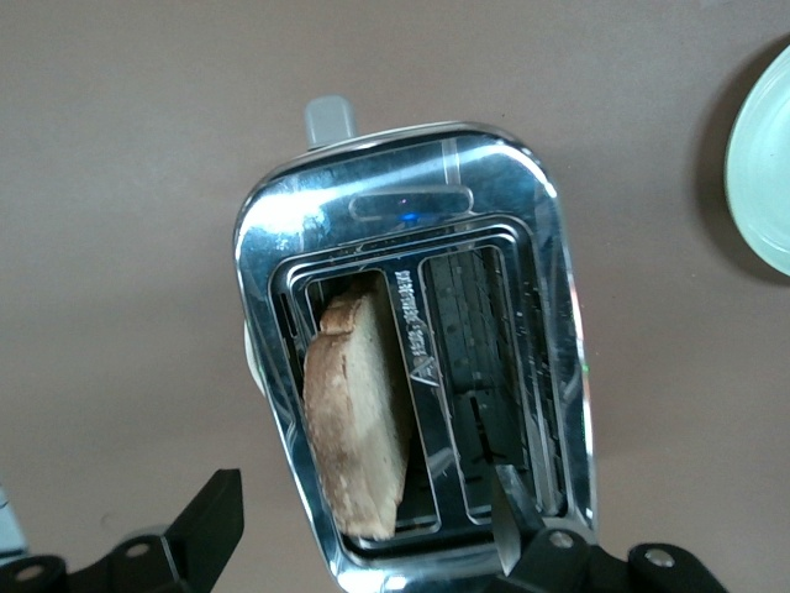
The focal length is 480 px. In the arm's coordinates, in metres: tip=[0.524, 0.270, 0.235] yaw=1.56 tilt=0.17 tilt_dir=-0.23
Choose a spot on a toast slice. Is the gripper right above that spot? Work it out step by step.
Toast slice: pixel (358, 426)
Where the gripper would land: (378, 420)
Offset right in the picture ≈ -0.007 m
Offset up in the picture ≈ 0.006 m
Picture right, in the arm's axes = (cos(yaw), sin(yaw)) = (cos(1.56), sin(1.56)) = (0.011, 1.000)
Picture up, in the arm's axes = (-sin(yaw), cos(yaw)) = (-1.000, 0.011)
Move = offset right * picture right + offset up * picture up = -0.007 * (0.011, 1.000) + 0.006 * (-1.000, 0.011) = (-0.006, -0.007) m
New position = tip + move = (0.524, 0.270) + (-0.006, -0.007) = (0.518, 0.263) m
Distance to move = sqrt((-0.006)^2 + (-0.007)^2) = 0.009 m
Lined up (within 0.02 m)? 0.009 < 0.02, so yes
